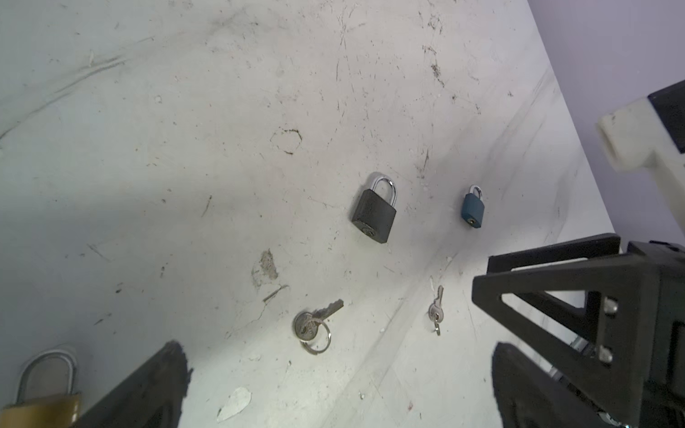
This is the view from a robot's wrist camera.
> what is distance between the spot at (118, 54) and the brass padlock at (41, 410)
0.168 m
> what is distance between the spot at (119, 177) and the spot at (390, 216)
0.179 m
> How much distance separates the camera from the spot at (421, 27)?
0.342 m
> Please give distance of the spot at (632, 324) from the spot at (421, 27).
0.326 m
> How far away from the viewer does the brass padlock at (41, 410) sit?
0.130 m
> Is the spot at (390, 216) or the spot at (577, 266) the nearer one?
the spot at (577, 266)
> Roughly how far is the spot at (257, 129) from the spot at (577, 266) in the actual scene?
0.201 m
